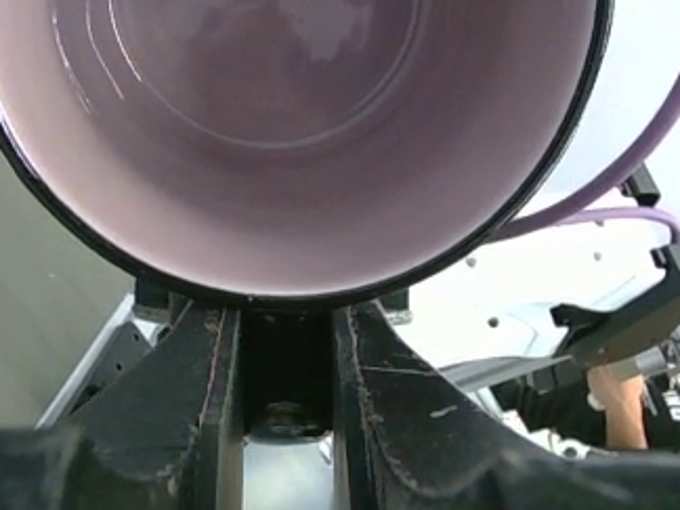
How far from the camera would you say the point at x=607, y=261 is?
45.8cm.
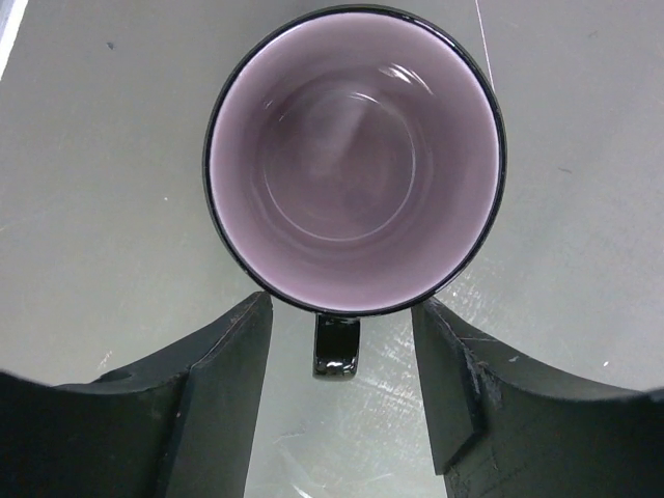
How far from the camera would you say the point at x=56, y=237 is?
20.1cm.
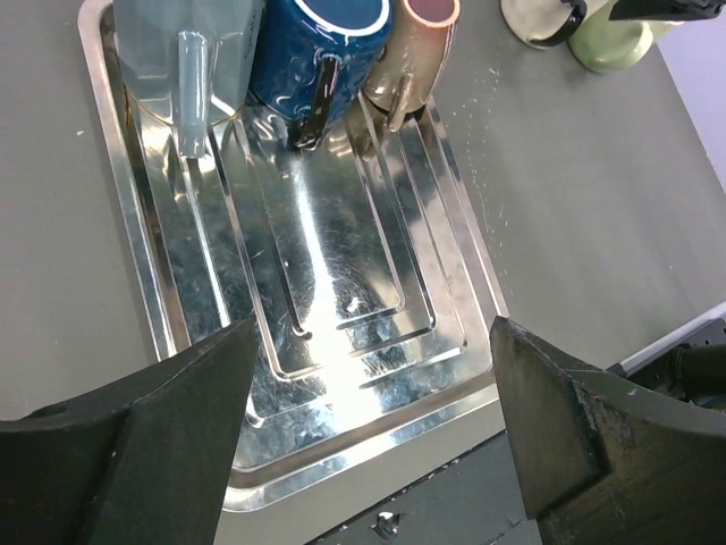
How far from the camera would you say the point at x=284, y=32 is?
27.4cm.
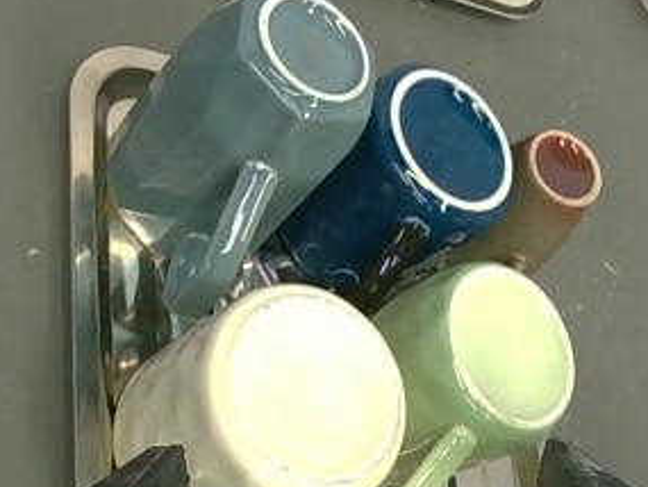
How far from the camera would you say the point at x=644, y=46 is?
71.4cm.
